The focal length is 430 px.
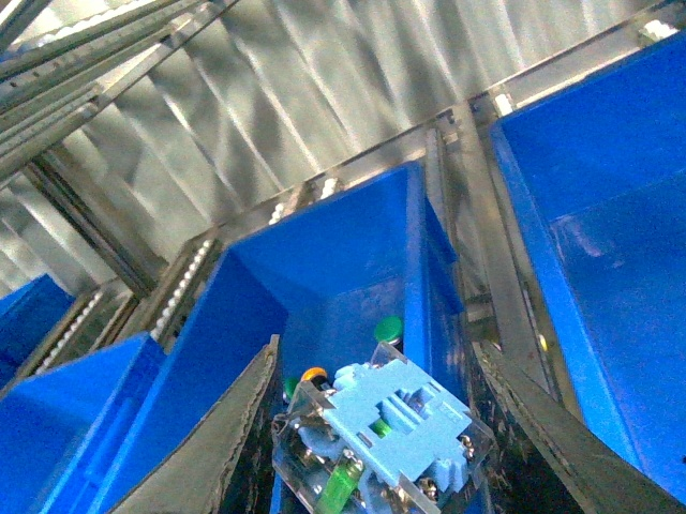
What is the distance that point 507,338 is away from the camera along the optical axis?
492 mm

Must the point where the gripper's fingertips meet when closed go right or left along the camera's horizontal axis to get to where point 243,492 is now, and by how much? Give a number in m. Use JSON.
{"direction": "left", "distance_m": 0.024}

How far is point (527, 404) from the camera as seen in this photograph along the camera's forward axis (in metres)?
0.07

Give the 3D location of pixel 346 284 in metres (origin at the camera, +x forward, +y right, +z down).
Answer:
(0.717, 0.006, 0.038)

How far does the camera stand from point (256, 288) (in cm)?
72.9

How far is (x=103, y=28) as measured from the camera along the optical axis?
580 millimetres

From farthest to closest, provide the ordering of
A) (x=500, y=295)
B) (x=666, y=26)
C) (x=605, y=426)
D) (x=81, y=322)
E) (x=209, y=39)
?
(x=81, y=322) > (x=209, y=39) > (x=666, y=26) > (x=500, y=295) > (x=605, y=426)

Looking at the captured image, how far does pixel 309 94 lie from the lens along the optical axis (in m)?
1.10

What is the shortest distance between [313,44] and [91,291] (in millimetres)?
1172

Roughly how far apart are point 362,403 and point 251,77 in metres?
1.16

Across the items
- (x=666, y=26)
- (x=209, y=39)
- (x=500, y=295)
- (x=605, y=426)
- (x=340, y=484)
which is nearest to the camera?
(x=340, y=484)

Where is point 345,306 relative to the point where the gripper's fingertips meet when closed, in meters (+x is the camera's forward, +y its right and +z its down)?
(0.611, -0.004, 0.053)

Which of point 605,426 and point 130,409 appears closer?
point 605,426

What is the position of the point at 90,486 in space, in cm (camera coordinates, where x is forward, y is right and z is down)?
(48.6, -29.1, 25.9)

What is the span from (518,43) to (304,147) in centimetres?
57.5

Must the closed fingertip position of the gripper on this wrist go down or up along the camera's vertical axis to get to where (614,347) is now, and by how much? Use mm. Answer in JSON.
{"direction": "down", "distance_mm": 64}

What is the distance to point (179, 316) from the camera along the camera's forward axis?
1108 millimetres

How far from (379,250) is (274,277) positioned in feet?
0.64

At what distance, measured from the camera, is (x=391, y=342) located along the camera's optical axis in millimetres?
504

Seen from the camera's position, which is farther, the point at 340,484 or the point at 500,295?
the point at 500,295

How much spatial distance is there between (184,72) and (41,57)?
69.2 cm

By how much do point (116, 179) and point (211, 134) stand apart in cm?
37.1

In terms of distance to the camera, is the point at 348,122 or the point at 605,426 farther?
the point at 348,122

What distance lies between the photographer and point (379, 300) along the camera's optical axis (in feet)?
2.21

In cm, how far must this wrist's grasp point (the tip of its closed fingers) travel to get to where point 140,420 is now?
45.0

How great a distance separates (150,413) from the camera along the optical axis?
18.36 inches

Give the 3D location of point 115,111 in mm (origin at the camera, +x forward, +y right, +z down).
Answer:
(1200, -646, -425)
